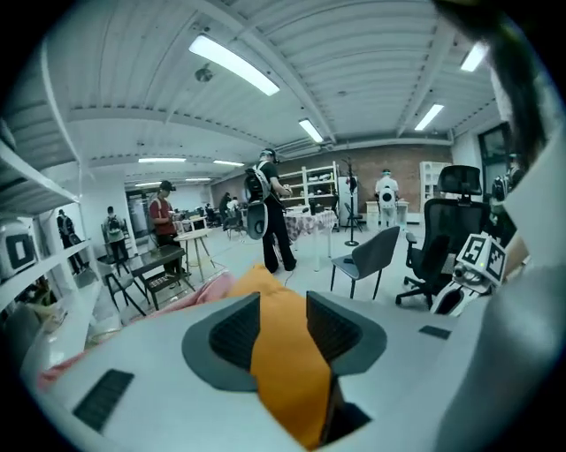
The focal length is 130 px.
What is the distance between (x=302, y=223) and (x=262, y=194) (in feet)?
2.108

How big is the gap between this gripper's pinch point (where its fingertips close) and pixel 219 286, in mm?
295

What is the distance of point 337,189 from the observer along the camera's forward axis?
3682 millimetres

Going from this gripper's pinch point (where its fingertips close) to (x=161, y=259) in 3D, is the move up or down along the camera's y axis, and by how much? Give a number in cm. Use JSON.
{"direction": "down", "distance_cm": 28.0}

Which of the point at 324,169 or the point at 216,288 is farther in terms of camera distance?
the point at 324,169

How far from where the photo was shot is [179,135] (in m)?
2.236

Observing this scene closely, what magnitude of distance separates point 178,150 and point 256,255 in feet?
12.143

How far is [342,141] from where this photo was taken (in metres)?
3.536

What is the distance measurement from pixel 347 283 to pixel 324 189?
334.0 cm

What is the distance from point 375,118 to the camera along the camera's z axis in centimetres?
227.7

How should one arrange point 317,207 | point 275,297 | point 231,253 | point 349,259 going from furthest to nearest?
point 231,253
point 317,207
point 349,259
point 275,297

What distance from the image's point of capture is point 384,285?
1.283 m

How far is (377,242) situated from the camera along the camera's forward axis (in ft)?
2.481

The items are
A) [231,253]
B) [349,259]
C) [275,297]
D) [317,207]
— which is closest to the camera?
[275,297]

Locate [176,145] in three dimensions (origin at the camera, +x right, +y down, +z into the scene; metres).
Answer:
(-2.795, -2.151, 2.596)

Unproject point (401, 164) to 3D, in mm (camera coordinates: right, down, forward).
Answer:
(3511, -1879, 3003)

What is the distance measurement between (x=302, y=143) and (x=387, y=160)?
2697 millimetres

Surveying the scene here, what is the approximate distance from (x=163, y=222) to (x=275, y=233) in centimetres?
160.8

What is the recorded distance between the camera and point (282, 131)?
3195 millimetres

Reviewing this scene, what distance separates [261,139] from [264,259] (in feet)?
11.428

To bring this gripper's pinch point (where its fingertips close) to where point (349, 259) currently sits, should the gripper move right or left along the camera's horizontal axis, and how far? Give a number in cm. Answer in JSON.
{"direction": "right", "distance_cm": 63.1}

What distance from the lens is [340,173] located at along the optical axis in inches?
157.91

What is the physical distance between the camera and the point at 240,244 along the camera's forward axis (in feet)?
10.577

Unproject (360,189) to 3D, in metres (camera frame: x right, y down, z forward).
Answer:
(2.441, -1.209, 3.818)

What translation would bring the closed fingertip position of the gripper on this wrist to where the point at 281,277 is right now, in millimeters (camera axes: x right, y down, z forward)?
(-34, 643, 1658)

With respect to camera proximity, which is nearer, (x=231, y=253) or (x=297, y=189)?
(x=231, y=253)

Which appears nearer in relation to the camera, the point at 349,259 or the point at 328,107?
the point at 349,259
